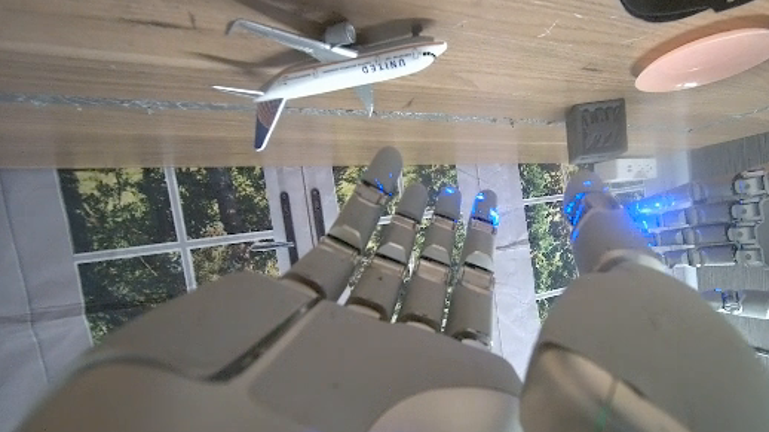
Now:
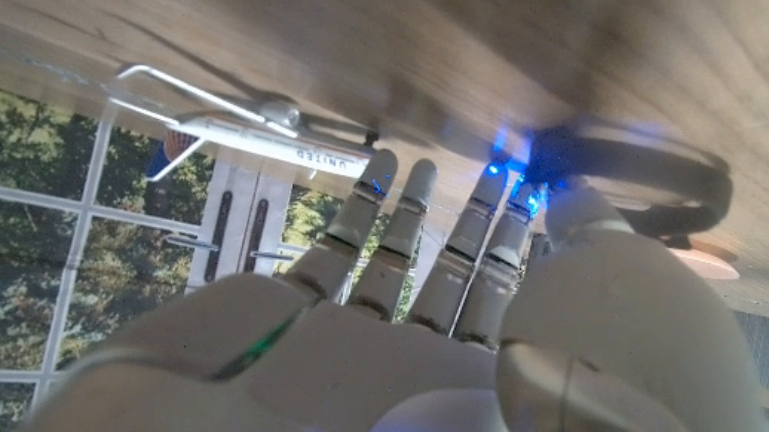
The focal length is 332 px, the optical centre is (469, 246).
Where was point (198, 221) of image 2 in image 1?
[269, 226]
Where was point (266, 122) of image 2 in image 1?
[331, 48]
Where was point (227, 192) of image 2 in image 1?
[283, 192]
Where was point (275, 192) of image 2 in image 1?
[320, 179]
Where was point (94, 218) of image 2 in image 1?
[192, 251]
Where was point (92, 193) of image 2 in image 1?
[183, 231]
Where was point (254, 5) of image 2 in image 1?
out of view
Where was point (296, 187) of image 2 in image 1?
[336, 168]
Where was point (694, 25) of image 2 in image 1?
out of view
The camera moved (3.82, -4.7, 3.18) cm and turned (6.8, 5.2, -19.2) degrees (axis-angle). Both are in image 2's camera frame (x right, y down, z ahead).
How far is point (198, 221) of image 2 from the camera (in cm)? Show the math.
Match in image 1: (269, 226)
Lens distortion: small
With the camera's turn undone = (269, 226) rotated by (-6.8, -5.2, 19.2) degrees = (241, 192)
Shift in x = 241 - 198 = 43 px
Pixels from centre = 241 - 469 = -228 px
Depth = (focal length * move right - pixels from centre * move ahead) / shift = (332 * 3.82 - (-228) * 3.18) / 43 = (1268.24 - (-725.04)) / 43 = 1993.28 / 43 = 46.4 cm
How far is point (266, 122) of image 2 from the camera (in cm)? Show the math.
Match in image 1: (331, 48)
Lens distortion: small, but non-square pixels can throw off triangulation
Estimated depth ~ 16.0 cm
